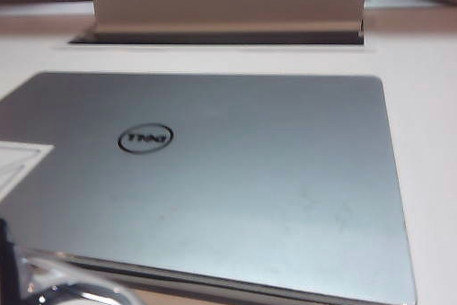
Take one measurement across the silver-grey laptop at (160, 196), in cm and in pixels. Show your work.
True size ~ 22.6 cm
Edge pixels: (8, 195), (401, 200)
Apparent size = sqrt((401 - 8)**2 + (200 - 195)**2) = 393 px
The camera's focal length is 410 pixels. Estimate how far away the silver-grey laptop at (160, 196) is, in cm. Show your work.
Depth = focal length * true size / apparent size = 410 * 22.6 / 393 = 23.6 cm
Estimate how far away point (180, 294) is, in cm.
20.6
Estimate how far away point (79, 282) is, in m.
0.209
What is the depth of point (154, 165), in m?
0.263
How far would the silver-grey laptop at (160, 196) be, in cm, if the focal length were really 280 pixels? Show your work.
Depth = focal length * true size / apparent size = 280 * 22.6 / 393 = 16.1 cm
